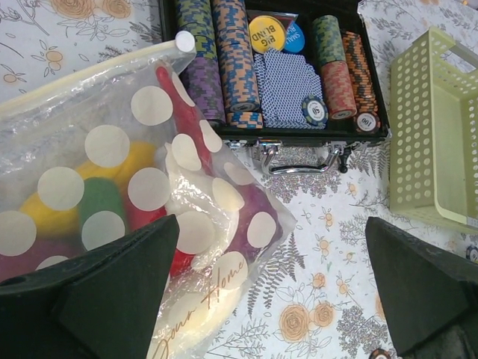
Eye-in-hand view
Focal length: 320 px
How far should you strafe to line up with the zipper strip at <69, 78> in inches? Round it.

5 inches to the left.

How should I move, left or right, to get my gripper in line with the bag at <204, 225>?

Left.

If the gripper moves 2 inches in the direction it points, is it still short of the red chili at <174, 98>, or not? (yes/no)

Yes.

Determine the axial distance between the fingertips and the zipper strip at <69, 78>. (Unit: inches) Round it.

4 inches.

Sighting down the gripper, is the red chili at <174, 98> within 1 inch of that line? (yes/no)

No.

